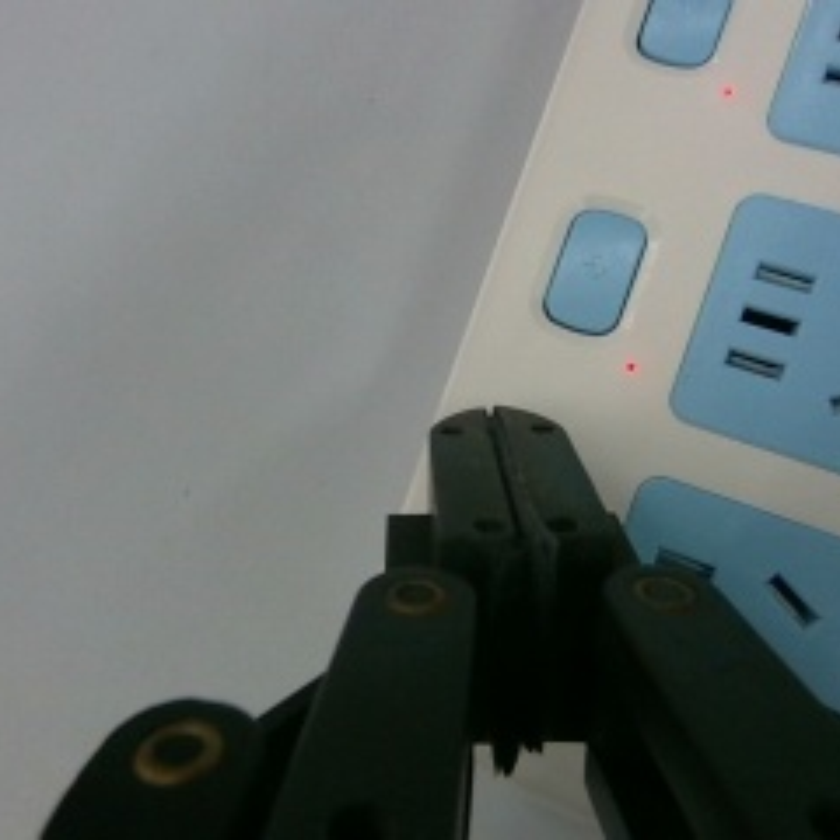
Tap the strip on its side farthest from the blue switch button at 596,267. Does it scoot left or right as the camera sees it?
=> left
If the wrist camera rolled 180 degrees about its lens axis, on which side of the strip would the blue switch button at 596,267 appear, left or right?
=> right
